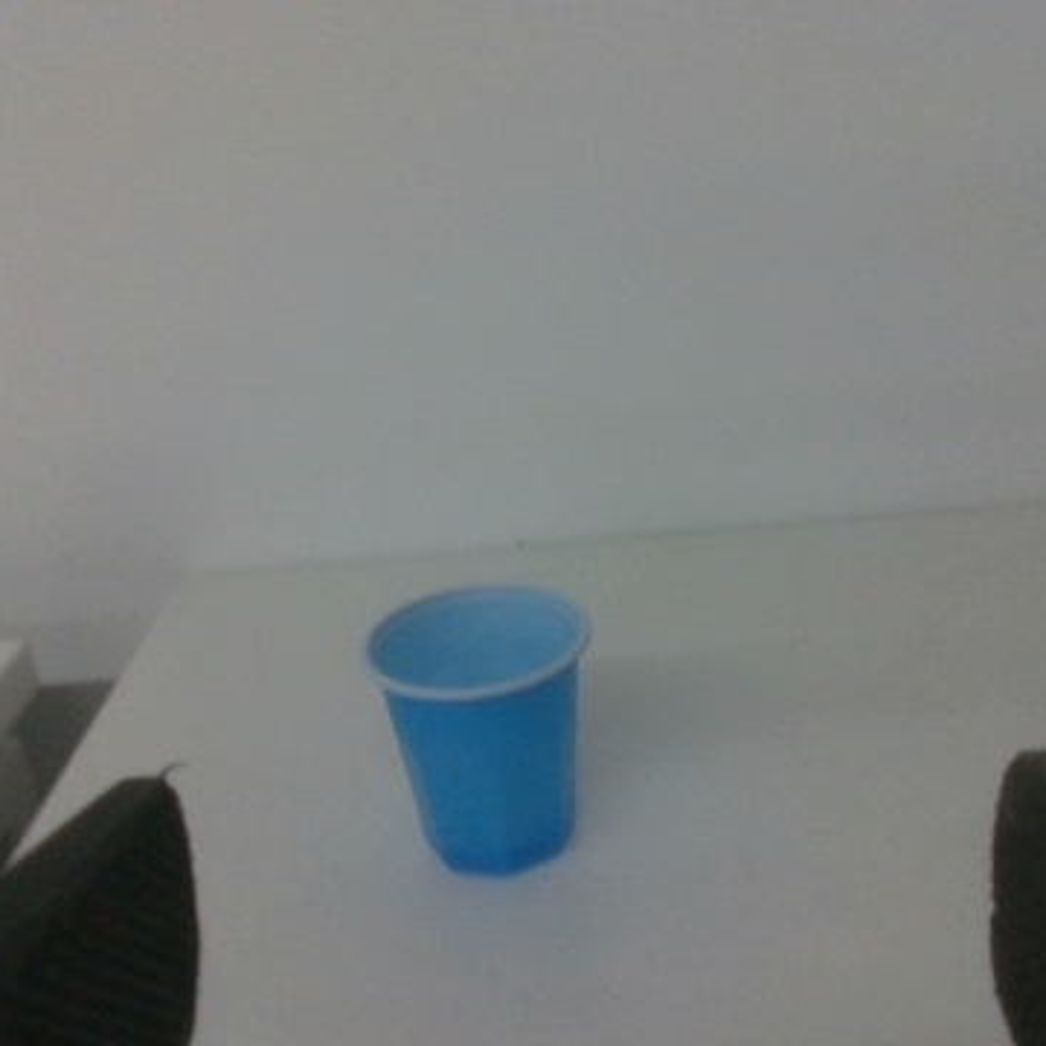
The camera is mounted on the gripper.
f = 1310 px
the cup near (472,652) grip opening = 5.4 cm
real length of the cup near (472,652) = 9.1 cm
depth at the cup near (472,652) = 42.9 cm
